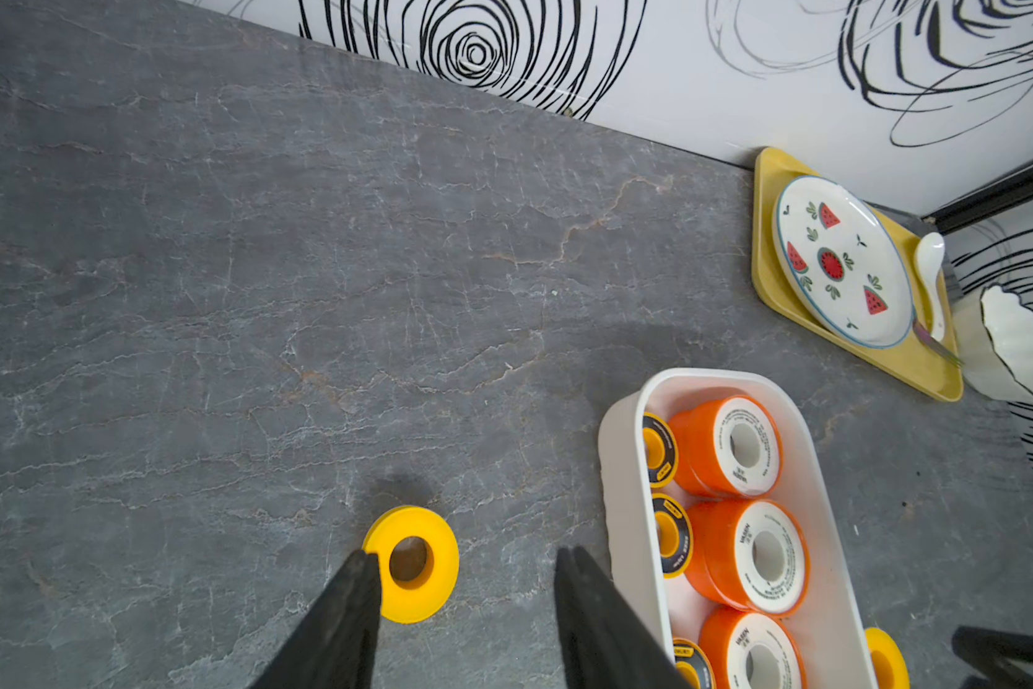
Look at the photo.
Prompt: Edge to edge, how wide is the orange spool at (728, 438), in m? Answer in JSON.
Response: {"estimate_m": 0.081}

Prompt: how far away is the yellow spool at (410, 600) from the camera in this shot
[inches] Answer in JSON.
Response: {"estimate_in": 9.5}

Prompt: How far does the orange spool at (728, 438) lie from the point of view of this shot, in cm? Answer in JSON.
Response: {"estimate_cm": 31.3}

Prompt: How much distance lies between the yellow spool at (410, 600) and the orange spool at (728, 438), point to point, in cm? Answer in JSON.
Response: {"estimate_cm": 25.1}

